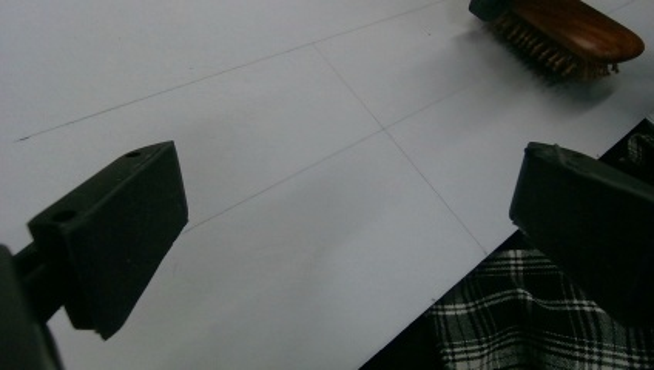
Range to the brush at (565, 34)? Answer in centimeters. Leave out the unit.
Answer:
26.8
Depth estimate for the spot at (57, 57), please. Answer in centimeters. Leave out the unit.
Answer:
21.1
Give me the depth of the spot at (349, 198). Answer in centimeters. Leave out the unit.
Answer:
20.8
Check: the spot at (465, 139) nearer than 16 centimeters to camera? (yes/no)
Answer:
No.
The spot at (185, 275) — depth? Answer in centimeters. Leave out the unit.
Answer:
16.9
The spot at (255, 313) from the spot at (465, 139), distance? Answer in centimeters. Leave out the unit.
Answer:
19.0
